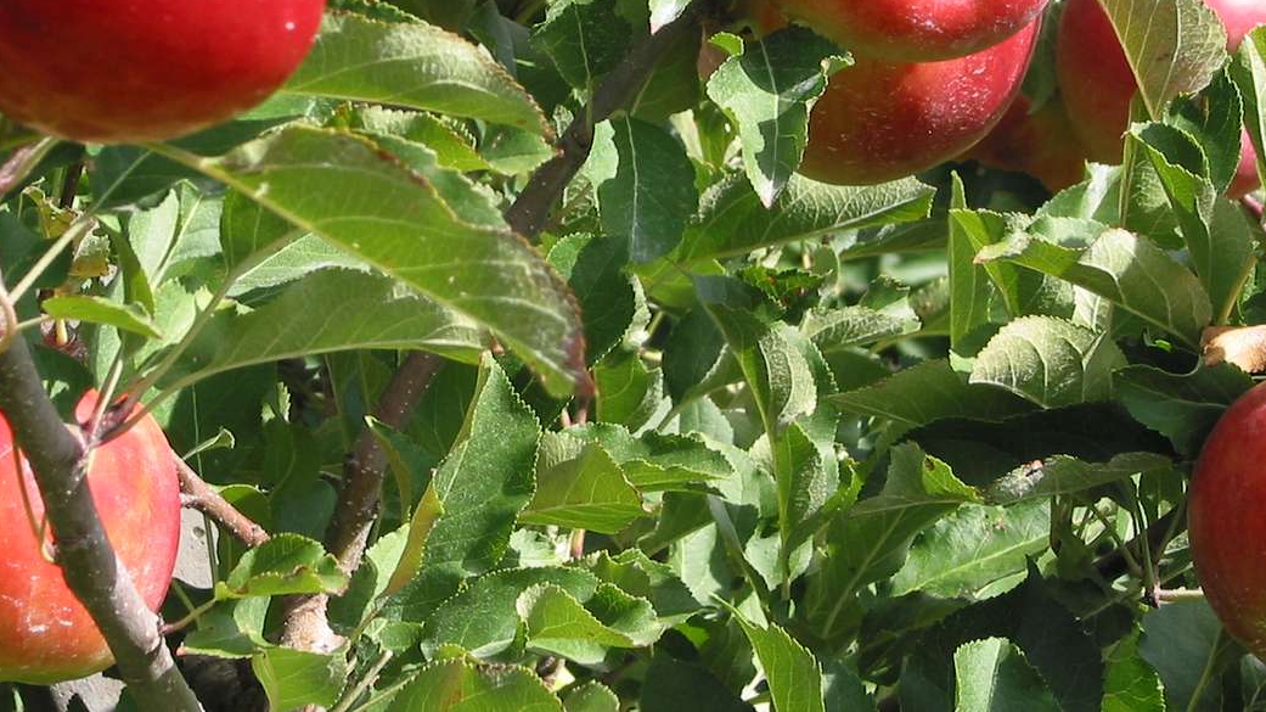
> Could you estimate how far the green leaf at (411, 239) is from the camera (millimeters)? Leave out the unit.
473
